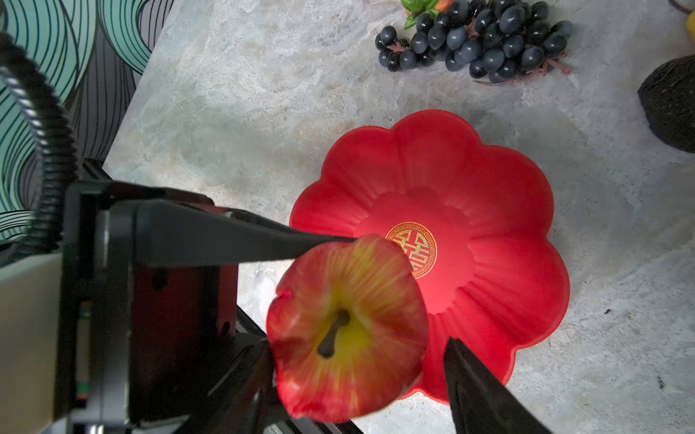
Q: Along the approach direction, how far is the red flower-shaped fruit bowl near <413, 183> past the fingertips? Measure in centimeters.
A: 20.0 cm
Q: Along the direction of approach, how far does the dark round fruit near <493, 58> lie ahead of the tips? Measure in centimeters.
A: 19.9 cm
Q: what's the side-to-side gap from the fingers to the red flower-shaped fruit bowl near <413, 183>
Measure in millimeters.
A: right: 67 mm
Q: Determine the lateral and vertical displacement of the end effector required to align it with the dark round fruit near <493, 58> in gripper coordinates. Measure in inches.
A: right: 5.1 in, up: 4.2 in
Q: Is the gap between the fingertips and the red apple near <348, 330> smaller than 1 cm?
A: no
